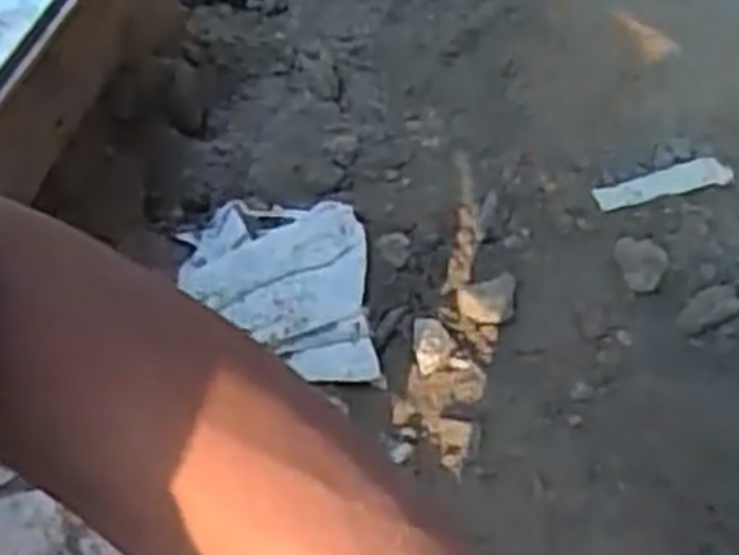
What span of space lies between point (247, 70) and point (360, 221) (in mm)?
162

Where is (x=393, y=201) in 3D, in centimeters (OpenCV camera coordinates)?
(1.7, -5.2, 71.0)

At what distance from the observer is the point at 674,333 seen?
25.98 inches

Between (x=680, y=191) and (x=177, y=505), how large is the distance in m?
0.53

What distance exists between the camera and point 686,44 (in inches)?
32.30

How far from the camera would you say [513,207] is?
2.339 feet

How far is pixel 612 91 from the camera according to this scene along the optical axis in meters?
0.79

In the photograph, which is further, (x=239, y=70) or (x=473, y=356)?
(x=239, y=70)

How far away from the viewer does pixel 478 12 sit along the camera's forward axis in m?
0.83

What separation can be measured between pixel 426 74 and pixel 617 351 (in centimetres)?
25.9

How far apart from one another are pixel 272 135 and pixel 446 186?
0.13m

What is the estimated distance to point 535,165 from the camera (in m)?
0.74

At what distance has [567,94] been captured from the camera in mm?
792

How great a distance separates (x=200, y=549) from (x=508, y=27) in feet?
2.01

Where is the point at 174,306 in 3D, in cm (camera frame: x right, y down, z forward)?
(-5.4, 0.7, 29.8)

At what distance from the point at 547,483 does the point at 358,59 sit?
34.6cm

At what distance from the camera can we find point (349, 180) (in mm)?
719

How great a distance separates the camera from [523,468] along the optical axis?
2.040ft

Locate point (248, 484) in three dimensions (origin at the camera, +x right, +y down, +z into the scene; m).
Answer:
(-0.031, 0.054, 0.285)
